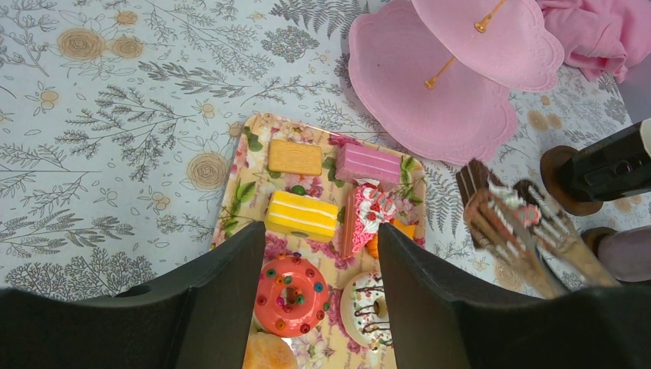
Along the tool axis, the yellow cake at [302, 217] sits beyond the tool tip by 9 cm.
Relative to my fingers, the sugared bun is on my left.
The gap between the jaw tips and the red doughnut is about 15 cm.
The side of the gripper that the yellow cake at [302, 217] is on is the left.
